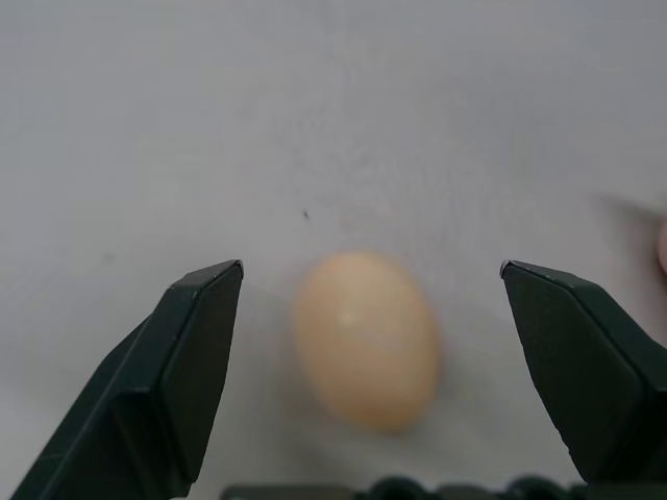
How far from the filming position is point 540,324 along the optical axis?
0.281ft

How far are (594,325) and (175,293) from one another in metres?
0.07

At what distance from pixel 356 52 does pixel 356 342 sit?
0.14 meters

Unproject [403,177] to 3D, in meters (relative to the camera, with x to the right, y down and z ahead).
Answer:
(0.028, -0.029, 0.162)

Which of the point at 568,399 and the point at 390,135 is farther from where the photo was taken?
the point at 390,135

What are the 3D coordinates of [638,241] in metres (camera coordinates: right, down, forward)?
(0.123, -0.004, 0.164)

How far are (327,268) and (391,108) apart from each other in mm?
93

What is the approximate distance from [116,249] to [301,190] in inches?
2.56

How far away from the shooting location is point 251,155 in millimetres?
154

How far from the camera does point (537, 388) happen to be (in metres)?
0.09

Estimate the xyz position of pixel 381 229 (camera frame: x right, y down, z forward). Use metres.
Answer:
(0.018, -0.008, 0.150)

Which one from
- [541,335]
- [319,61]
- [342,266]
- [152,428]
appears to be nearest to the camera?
[152,428]

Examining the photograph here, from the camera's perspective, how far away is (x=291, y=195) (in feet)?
0.49

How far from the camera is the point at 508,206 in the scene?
16.3 cm

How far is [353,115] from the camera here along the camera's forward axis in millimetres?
170

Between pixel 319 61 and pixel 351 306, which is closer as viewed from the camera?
pixel 351 306

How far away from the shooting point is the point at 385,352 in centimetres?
10.1

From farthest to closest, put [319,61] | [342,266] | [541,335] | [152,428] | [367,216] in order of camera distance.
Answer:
1. [319,61]
2. [367,216]
3. [342,266]
4. [541,335]
5. [152,428]

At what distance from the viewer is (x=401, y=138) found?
0.17 metres

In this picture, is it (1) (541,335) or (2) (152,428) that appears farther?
(1) (541,335)

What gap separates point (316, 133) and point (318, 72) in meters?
0.03

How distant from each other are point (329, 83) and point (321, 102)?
12mm

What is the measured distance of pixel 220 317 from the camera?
0.08m
